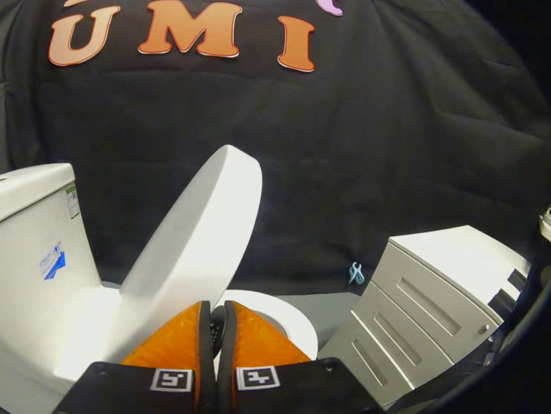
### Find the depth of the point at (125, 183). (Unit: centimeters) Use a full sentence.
The depth of the point at (125, 183) is 85.3 centimeters.

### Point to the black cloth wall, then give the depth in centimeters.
(387, 150), 116.1 centimeters

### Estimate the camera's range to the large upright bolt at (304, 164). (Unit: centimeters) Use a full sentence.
This image doesn't seem to have a large upright bolt in it.

